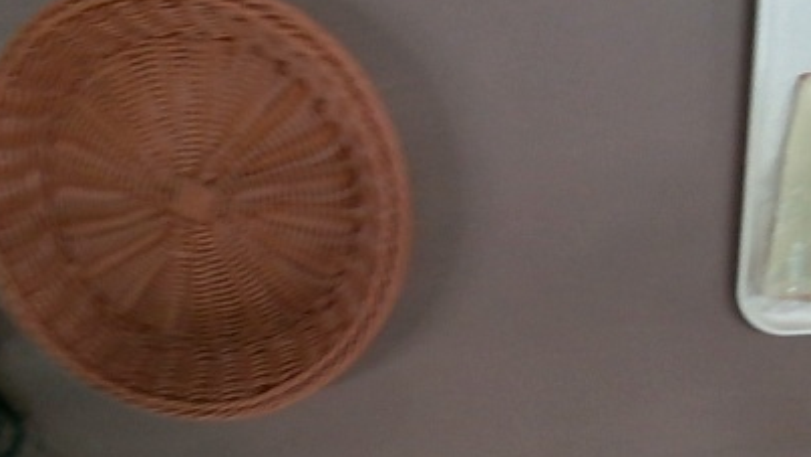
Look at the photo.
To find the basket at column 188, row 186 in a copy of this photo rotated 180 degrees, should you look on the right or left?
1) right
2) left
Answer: 1) right
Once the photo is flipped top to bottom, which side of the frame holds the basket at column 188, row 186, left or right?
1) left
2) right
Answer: 1) left
